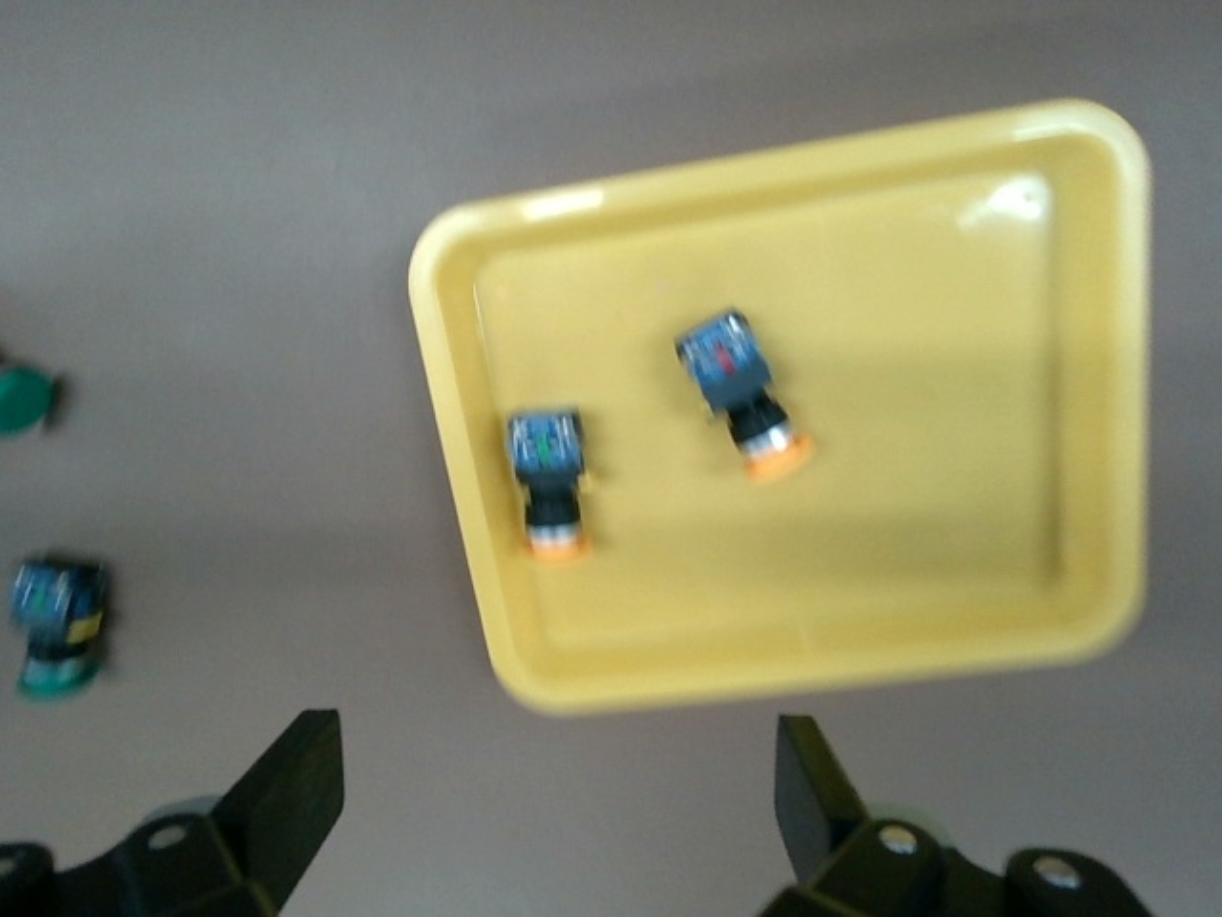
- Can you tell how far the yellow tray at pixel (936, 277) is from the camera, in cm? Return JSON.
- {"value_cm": 36}
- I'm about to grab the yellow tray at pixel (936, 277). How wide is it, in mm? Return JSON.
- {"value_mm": 337}
